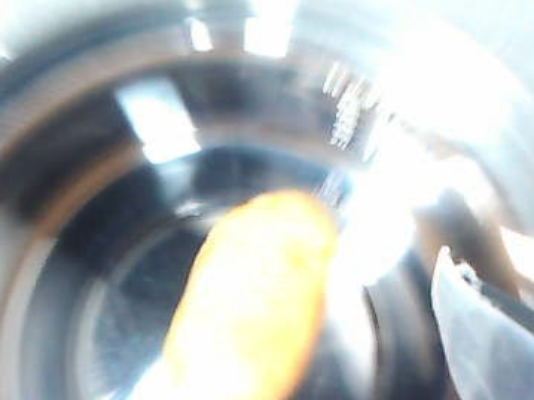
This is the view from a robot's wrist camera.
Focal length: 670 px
**Please say distance from gripper finger tip until the potato near <249, 314>. Report lengths in millimetres. Format: JSON**
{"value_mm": 109}

